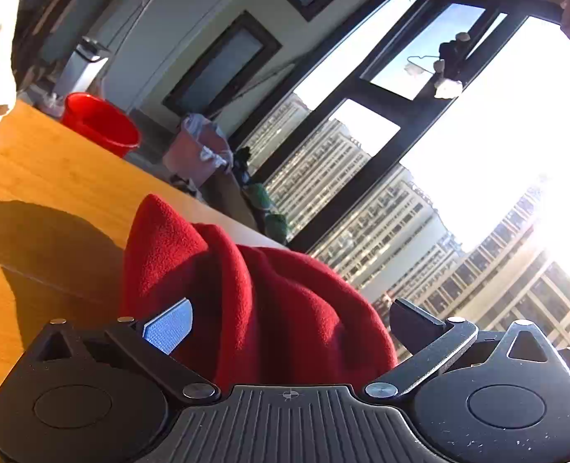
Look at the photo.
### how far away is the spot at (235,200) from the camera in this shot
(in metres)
1.89 m

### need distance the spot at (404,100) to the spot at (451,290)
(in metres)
0.98 m

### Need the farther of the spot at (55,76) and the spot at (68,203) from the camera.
the spot at (55,76)

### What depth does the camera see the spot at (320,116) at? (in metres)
1.90 m

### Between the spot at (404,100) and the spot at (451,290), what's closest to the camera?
the spot at (451,290)

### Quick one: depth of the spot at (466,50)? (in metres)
1.15 m

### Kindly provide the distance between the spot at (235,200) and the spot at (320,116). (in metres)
0.77 m

